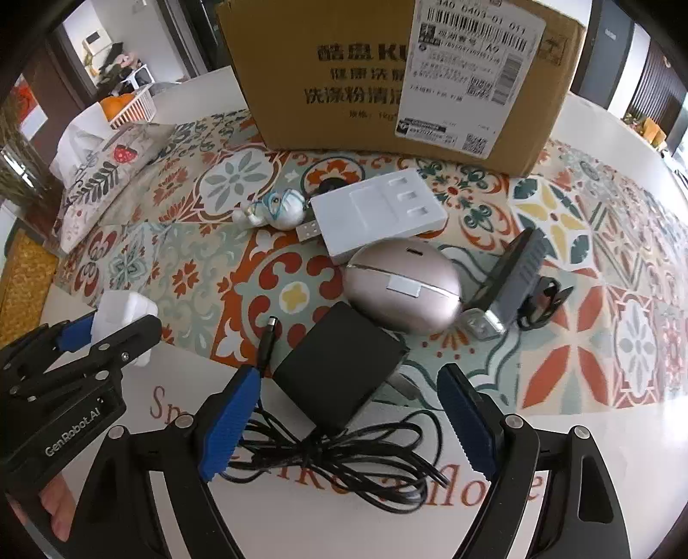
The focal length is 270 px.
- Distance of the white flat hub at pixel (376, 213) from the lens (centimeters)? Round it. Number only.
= 15
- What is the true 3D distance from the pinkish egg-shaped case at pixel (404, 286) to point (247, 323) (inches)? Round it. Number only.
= 4
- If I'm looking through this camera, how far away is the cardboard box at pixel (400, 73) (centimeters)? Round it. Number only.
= 12
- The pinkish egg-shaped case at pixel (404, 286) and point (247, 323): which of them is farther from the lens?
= point (247, 323)
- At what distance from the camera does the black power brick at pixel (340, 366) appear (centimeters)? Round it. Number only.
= 11
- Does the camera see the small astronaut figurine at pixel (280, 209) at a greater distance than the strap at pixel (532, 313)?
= yep
